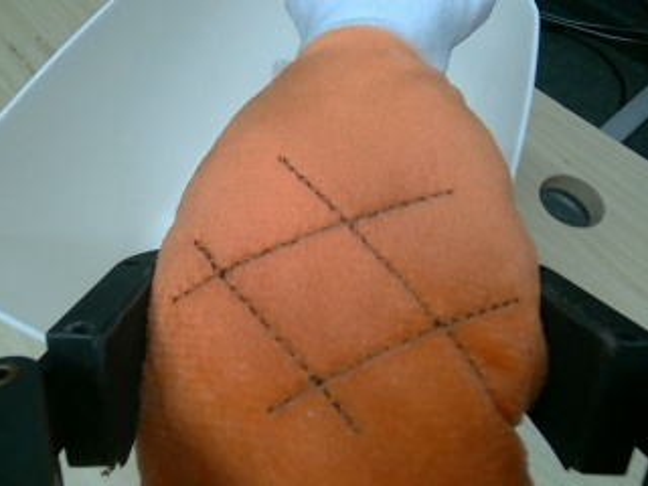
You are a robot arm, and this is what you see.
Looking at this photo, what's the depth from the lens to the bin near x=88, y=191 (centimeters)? 22.0 cm
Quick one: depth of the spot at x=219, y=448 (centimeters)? 6.3 cm
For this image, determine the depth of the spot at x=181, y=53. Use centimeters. 25.3 cm
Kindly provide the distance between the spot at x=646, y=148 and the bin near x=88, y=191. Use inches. 62.6 in
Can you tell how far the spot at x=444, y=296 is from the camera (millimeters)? 68 mm
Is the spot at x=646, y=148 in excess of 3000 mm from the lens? no
